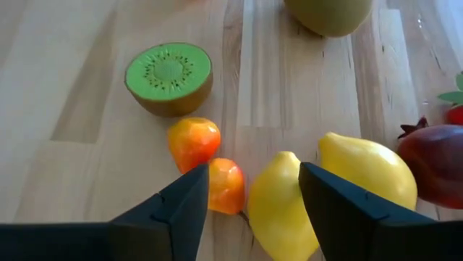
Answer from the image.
**Say whether the dark-red plum at column 438, row 163 appears up or down from the lemon at column 278, row 206 in the image.**
up

**In the wrist camera image, does the dark-red plum at column 438, row 163 need to be moved right or left to be at the orange at column 226, row 184?**
left

**To line up with the lemon at column 278, row 206, should the gripper slide right or left?**
right

